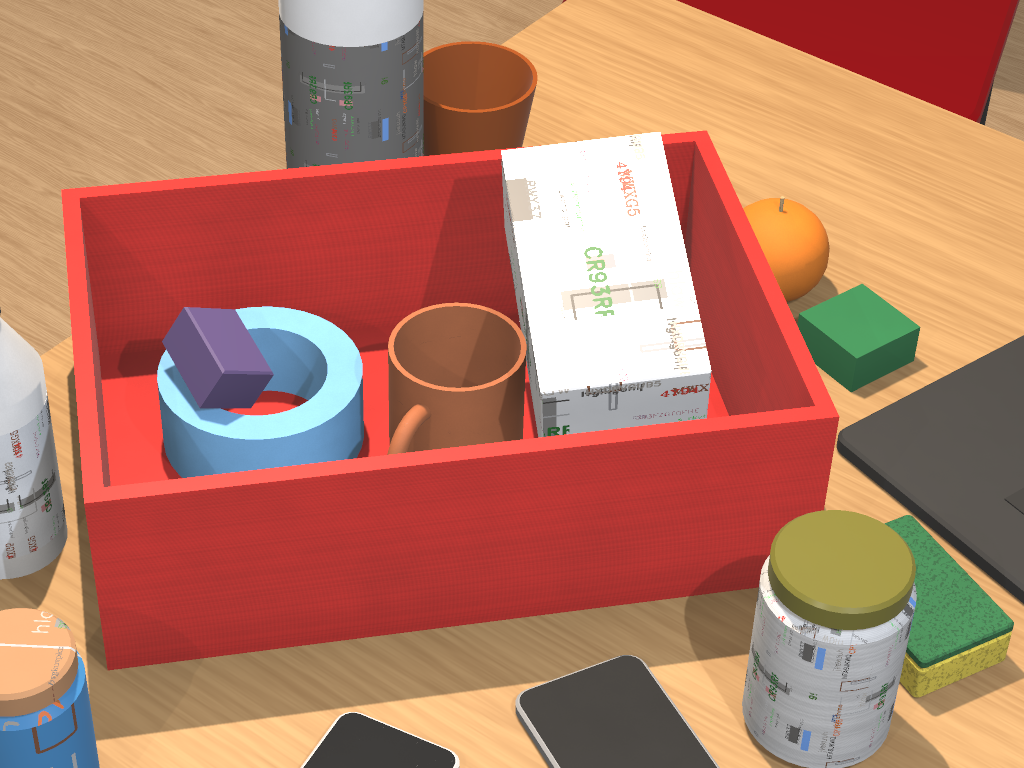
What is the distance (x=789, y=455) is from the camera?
1.128 metres

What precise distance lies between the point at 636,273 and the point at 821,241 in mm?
234

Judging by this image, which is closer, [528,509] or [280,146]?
[528,509]

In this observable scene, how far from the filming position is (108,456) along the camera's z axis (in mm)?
1251

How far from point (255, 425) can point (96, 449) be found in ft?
0.446

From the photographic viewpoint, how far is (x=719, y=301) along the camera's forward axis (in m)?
1.285

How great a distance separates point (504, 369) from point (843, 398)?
22.0cm

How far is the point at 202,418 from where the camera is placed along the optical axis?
1206 millimetres

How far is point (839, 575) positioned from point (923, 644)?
112 mm

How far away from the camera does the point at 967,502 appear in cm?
122.8

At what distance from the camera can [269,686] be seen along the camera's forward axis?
1.128 m

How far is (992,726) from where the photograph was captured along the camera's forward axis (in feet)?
3.676

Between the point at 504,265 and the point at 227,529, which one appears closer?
the point at 227,529

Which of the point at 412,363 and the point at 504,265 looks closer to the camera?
the point at 412,363

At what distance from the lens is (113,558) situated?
3.550 ft

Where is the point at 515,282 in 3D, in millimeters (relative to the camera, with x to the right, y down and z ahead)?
(2, -56, 1218)

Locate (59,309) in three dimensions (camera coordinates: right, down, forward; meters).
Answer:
(-0.530, -0.087, 2.568)
